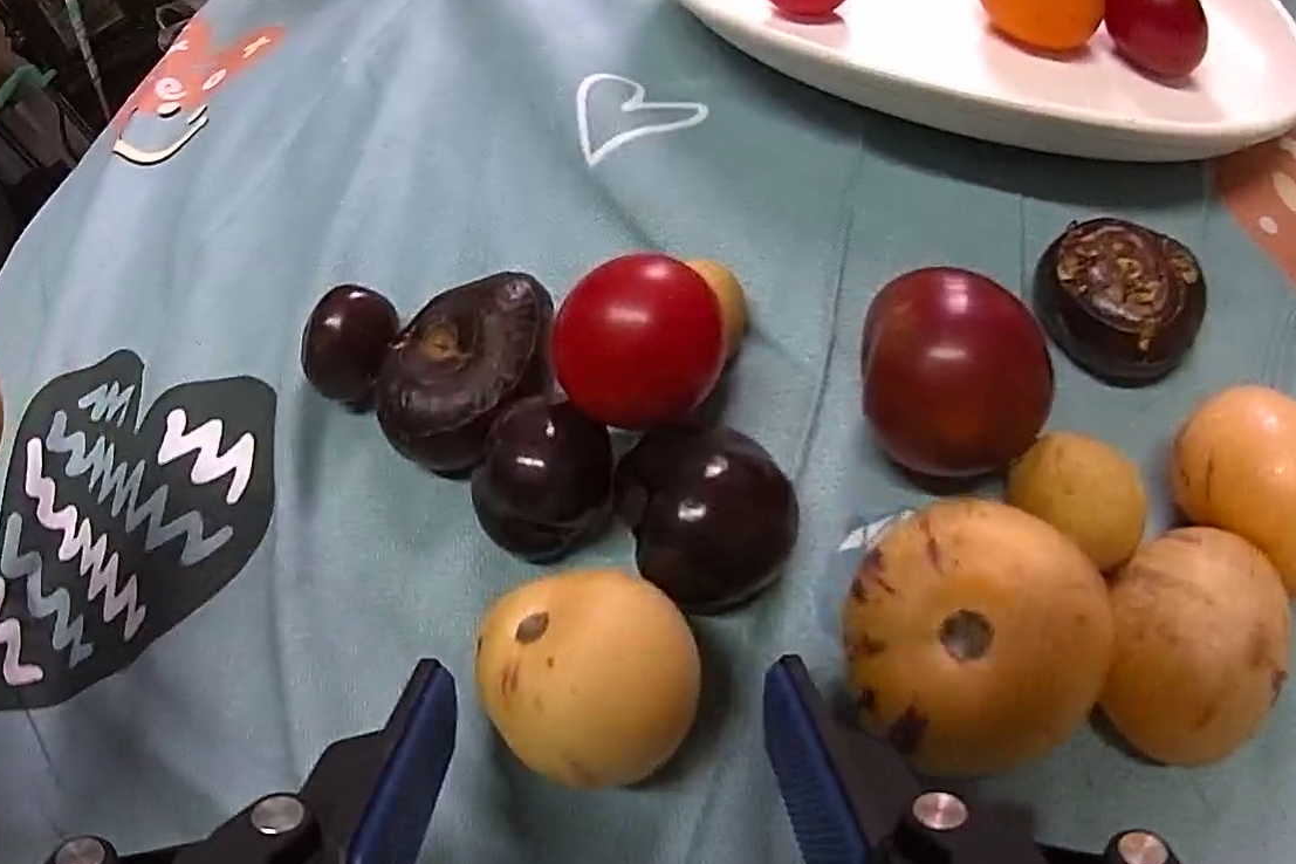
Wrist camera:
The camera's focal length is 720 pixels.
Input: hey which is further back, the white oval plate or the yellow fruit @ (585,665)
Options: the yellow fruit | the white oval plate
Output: the white oval plate
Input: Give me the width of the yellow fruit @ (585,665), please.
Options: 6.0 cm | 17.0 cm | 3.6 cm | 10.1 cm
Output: 3.6 cm
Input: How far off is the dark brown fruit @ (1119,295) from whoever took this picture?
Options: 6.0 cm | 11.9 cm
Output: 11.9 cm
